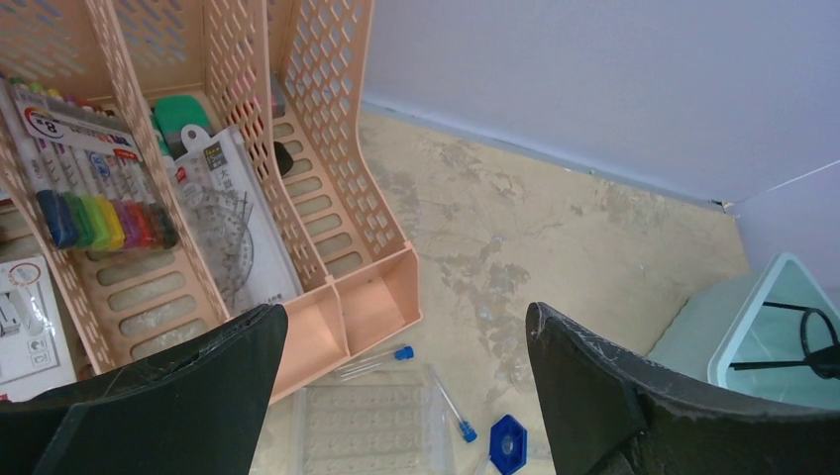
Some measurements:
Please tell me the depth of the peach organizer near <332, 188> as seen from the camera. Reply in plain English.
The estimated depth of the peach organizer near <332, 188> from the camera is 467 mm.
Forward gap along the approach axis between gripper tips and the rack near <371, 430>? Reply in plain English.
In the pointing direction, the distance still to close between the jaws and the rack near <371, 430> is 57 mm.
The rack near <371, 430> - right of the hand or not? True or false?
false
To grab the peach organizer near <332, 188>, do I steer left or right? Reply in plain English.
From the hand's current position, the peach organizer near <332, 188> is to the left.
